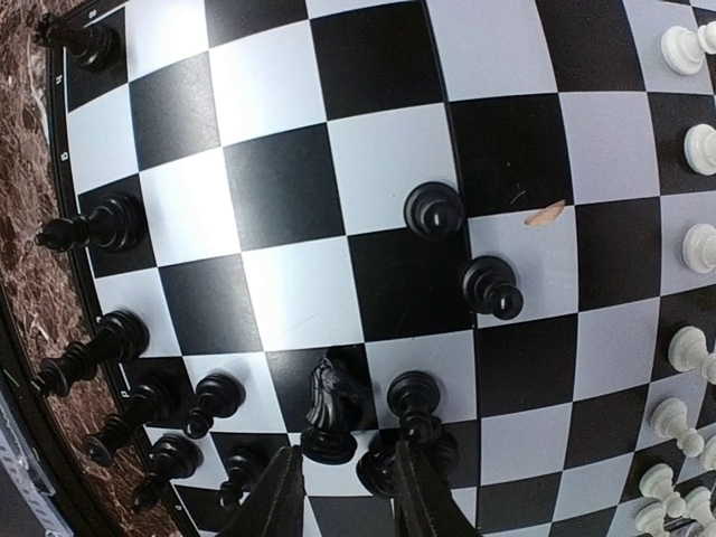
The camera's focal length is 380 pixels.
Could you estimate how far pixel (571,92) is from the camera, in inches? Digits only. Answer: 3.4
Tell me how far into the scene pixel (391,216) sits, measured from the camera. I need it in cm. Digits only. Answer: 10.1
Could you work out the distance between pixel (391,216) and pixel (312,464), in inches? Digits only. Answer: 3.5
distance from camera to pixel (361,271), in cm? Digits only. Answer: 10.5
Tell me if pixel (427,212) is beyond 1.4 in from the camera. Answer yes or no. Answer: yes
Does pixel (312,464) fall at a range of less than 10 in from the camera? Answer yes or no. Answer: yes
